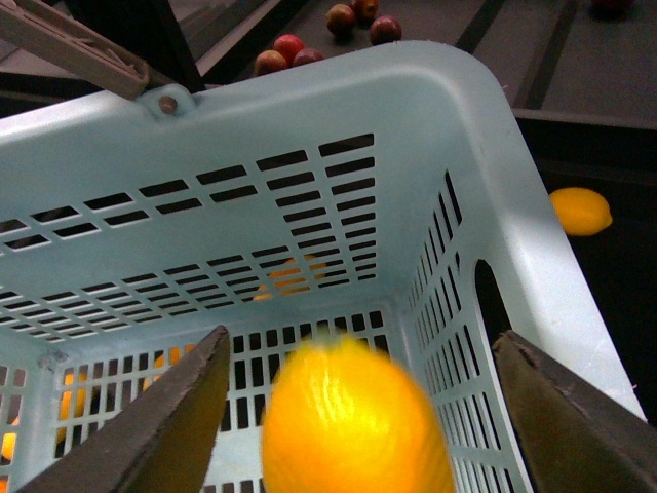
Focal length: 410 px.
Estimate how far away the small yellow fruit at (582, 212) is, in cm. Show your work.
Real size ≈ 6.8 cm
Edge pixels: (574, 187), (590, 234)
Size in the image = √((590 - 574)² + (234 - 187)²) = 50 px
Distance = focal length · real size / size in the image = 410 · 6.8 / 50 = 55.8 cm
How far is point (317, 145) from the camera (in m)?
0.182
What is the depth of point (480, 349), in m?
0.173
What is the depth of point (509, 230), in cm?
12.9
